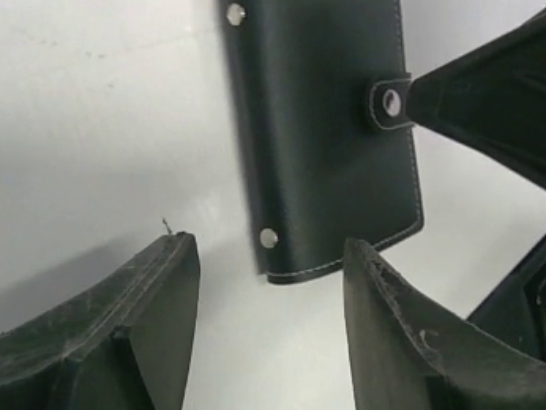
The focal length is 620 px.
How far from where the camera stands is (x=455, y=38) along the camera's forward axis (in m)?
0.294

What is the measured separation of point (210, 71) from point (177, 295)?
0.310 ft

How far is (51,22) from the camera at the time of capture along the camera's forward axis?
16.1 centimetres

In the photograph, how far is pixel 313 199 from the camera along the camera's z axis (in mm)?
208

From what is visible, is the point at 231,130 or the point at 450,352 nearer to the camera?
the point at 450,352

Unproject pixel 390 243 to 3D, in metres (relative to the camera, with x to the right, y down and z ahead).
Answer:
(0.044, 0.014, 0.234)

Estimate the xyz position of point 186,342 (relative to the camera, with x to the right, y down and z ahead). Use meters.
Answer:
(-0.019, 0.030, 0.137)

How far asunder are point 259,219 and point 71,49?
0.268 feet

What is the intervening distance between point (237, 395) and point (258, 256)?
1.84 inches

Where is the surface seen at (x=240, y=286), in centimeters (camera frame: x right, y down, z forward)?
(-1.1, 2.7, 20.9)

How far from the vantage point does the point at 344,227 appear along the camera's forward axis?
0.712 ft

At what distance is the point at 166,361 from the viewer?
4.54 inches

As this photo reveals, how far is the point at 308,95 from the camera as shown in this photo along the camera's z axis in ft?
0.673

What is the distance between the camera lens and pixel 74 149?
16.7cm

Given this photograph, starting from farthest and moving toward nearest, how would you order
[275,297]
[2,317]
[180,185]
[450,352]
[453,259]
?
[453,259] → [275,297] → [180,185] → [2,317] → [450,352]

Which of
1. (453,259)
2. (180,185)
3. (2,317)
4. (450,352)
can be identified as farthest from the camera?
(453,259)

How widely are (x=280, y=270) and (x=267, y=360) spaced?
34mm

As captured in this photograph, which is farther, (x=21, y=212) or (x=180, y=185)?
(x=180, y=185)

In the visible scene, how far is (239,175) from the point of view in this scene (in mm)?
206

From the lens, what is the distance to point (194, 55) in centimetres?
19.2

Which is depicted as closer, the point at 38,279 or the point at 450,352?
the point at 450,352

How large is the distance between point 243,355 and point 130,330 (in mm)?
127

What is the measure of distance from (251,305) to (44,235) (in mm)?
77
